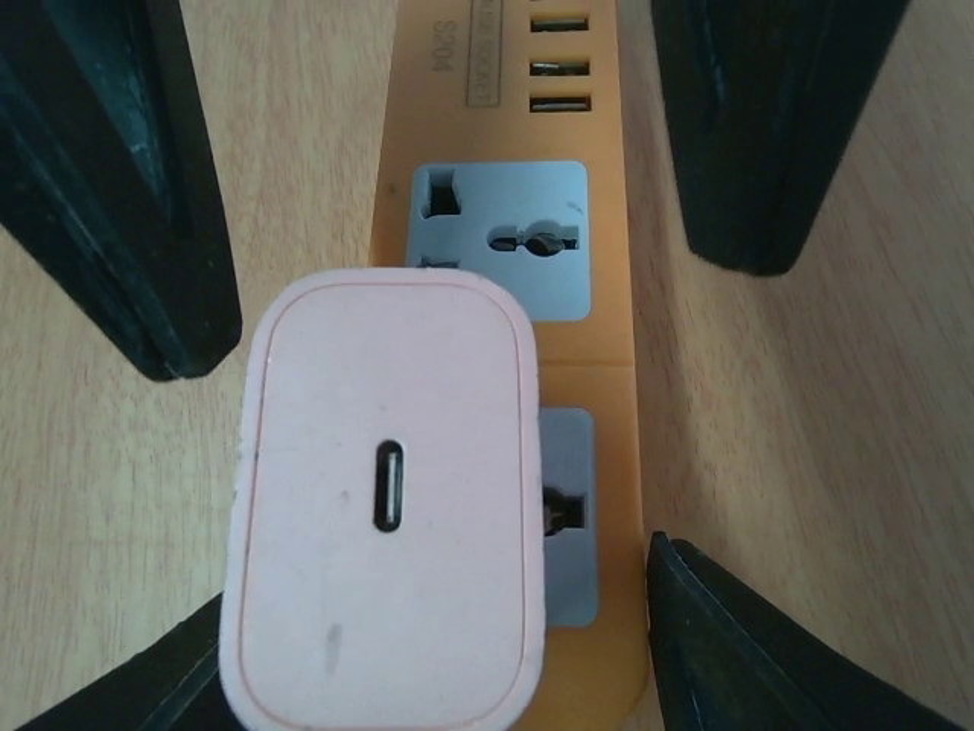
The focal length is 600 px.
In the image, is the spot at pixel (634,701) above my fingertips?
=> No.
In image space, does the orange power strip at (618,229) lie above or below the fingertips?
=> The orange power strip at (618,229) appears above the fingertips in the shot.
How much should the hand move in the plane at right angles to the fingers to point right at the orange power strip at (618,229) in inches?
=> Go 1.0 in to the right and 1.8 in up.
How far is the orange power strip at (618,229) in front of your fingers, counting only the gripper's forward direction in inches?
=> 1.6 in forward.
